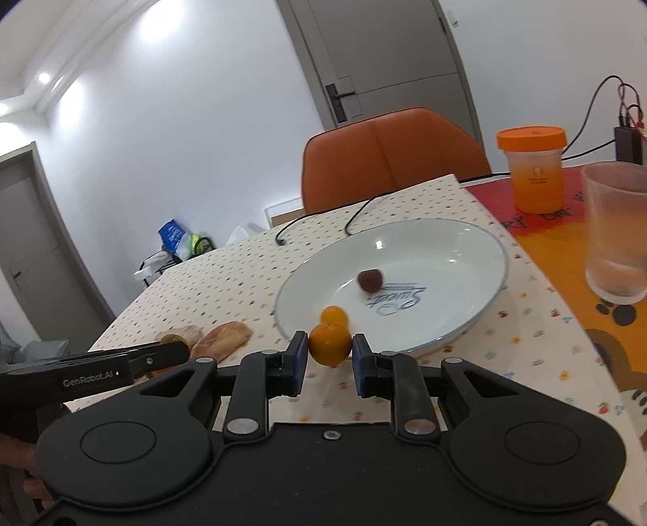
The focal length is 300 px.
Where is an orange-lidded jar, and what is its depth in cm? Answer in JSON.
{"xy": [533, 150], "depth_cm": 28.5}
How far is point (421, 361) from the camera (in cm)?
20.6
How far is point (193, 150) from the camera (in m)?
1.719
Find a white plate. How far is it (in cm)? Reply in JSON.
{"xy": [443, 269], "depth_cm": 28.2}
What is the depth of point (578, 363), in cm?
14.0
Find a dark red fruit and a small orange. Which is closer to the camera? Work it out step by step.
Dark red fruit: pixel (371, 280), depth ≈ 28.9 cm
Small orange: pixel (328, 342), depth ≈ 12.8 cm
Compare the depths: 12.8 < 28.9
Closer to the camera: small orange
